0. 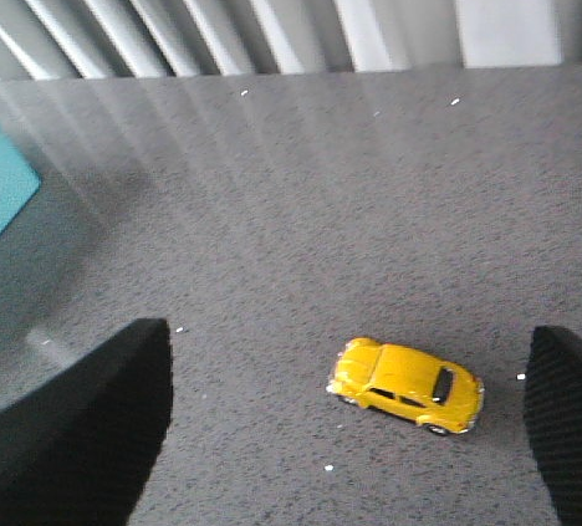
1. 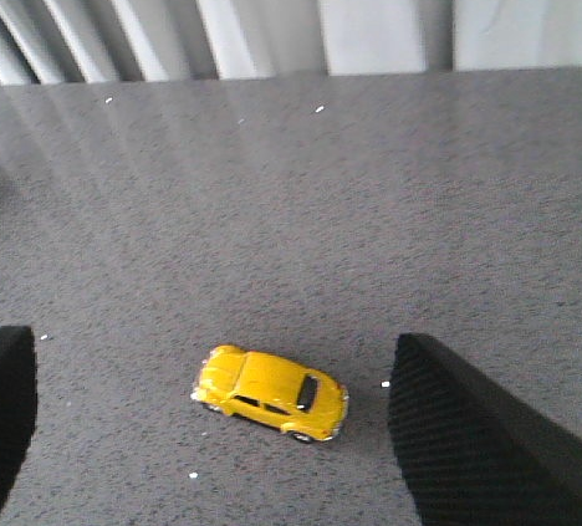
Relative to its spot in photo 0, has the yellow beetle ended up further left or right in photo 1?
left
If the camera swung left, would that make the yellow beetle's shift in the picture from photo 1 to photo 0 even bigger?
yes
